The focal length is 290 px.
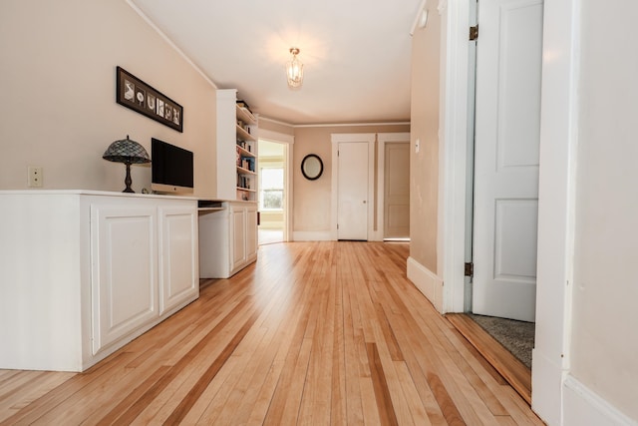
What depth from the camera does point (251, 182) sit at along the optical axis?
486 centimetres

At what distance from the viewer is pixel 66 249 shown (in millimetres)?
1240

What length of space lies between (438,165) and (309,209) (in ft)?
13.8

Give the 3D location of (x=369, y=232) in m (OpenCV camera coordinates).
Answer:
(1.03, 0.41, 6.00)

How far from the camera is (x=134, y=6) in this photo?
241cm

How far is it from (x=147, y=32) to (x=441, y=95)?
2537mm

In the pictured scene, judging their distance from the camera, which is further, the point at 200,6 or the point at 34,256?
the point at 200,6

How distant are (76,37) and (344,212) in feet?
15.7

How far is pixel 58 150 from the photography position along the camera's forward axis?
1.75m

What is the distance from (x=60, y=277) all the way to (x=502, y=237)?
2264mm

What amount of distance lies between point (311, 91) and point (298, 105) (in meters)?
0.65

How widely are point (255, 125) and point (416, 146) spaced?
300 centimetres

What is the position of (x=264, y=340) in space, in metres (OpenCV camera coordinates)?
(-0.28, 0.66, 1.53)

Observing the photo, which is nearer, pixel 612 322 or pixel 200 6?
pixel 612 322

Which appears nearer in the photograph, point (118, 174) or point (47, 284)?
point (47, 284)

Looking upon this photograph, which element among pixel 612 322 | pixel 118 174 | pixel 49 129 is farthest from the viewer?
pixel 118 174

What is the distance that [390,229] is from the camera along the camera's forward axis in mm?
6039

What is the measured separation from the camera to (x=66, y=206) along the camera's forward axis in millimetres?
1234

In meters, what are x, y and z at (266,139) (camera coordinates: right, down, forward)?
(-0.99, -1.39, 5.55)

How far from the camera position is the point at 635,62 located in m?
0.68

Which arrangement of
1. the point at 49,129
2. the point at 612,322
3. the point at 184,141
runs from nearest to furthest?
the point at 612,322
the point at 49,129
the point at 184,141

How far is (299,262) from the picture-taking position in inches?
145

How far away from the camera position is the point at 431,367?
1265 mm
